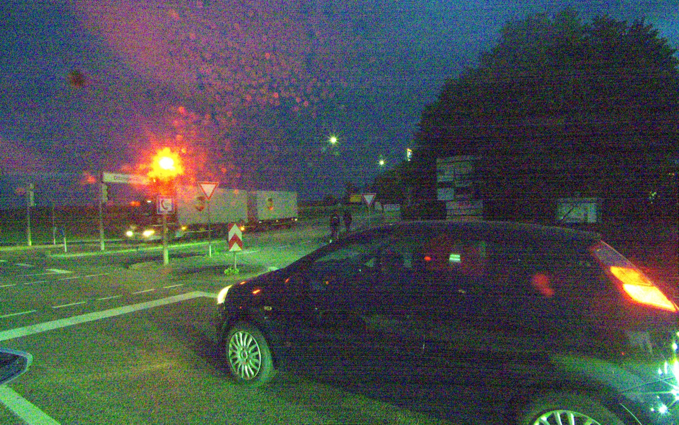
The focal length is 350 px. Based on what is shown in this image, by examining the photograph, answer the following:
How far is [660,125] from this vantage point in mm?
16128

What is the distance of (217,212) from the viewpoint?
28.8 meters

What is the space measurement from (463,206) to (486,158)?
5.05 m

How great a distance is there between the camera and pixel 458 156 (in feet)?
81.4

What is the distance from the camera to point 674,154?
19.2 meters

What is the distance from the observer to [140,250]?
17.4 meters

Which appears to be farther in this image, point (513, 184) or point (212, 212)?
point (212, 212)

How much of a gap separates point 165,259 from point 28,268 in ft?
13.4

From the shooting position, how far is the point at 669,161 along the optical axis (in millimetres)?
17312

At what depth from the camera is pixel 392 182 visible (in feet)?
175

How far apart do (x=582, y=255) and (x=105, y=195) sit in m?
20.1

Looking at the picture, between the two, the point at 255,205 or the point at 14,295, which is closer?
the point at 14,295

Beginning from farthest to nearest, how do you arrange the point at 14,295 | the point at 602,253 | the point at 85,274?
1. the point at 85,274
2. the point at 14,295
3. the point at 602,253

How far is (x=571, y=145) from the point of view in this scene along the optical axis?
2162cm

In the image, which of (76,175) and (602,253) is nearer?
(602,253)

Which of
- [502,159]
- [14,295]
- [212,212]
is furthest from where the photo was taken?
[212,212]

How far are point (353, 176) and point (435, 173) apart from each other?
1219 cm

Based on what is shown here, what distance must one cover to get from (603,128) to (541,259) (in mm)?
23527

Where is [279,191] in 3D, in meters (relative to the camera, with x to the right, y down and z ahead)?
(-6.40, -2.86, 37.07)

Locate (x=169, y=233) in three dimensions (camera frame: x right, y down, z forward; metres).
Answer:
(-12.16, 1.03, 24.80)

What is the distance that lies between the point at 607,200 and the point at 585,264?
24.0 m

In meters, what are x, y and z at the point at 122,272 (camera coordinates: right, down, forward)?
(-6.61, 1.55, 10.54)

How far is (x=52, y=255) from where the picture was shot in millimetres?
15330
